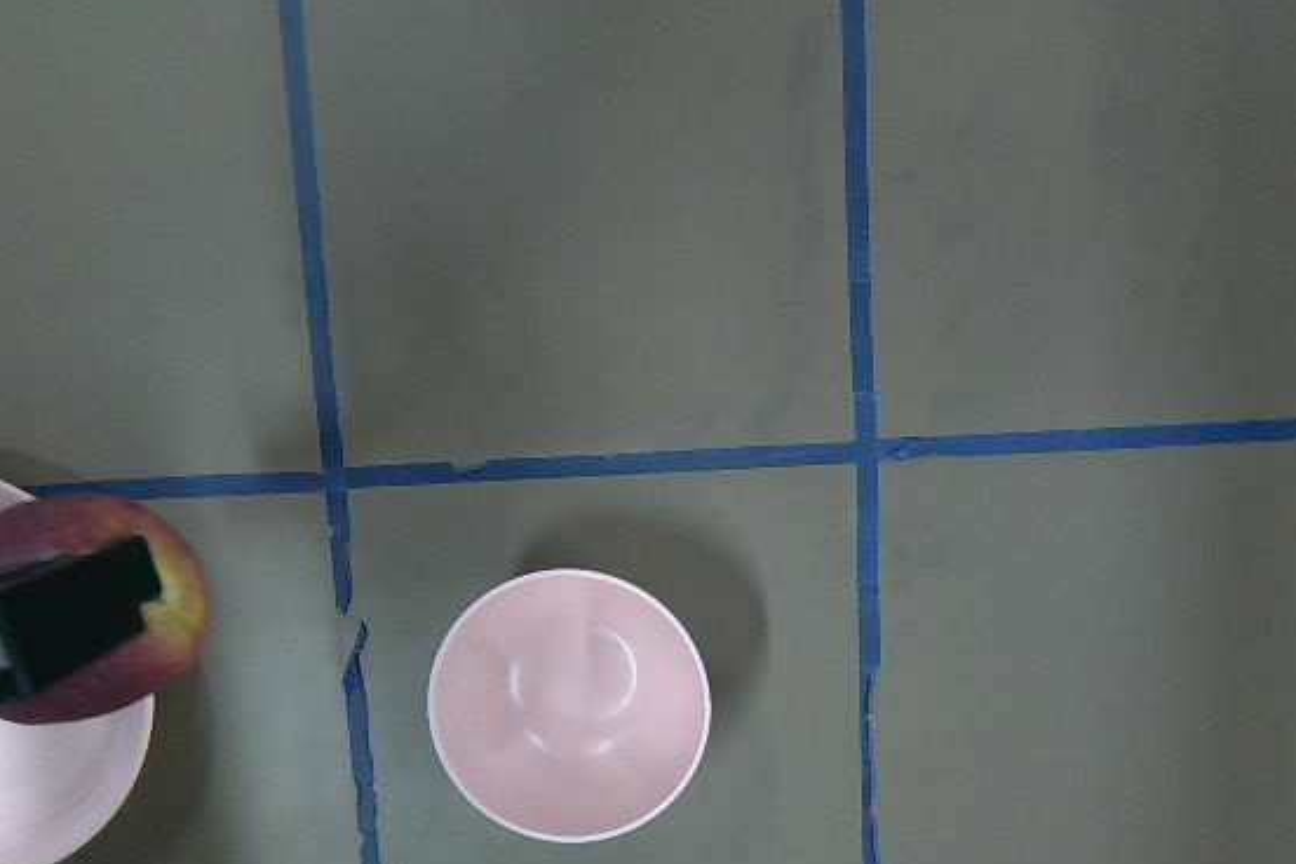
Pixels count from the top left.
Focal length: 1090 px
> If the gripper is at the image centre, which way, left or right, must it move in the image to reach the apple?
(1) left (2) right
(1)
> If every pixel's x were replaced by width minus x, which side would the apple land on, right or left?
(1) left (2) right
(2)
